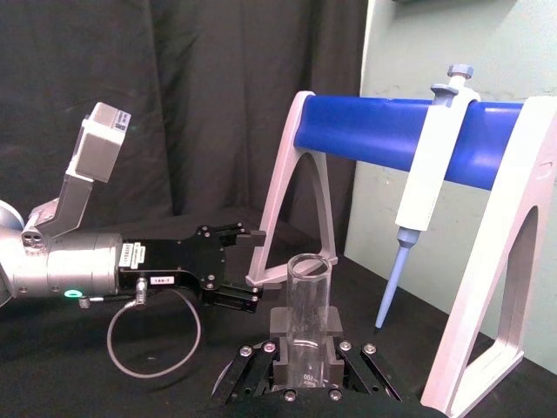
Would you say pixel <412, 347> is behind the test tube near <309, 318>, depth-wise, from the camera's view? Reply YES or NO.
Answer: YES
how far apart the test tube near <309, 318> and pixel <130, 363>
Give it in centimetres.
Answer: 30.3
So which is further, pixel <125, 23> or pixel <17, 239>?
Answer: pixel <125, 23>
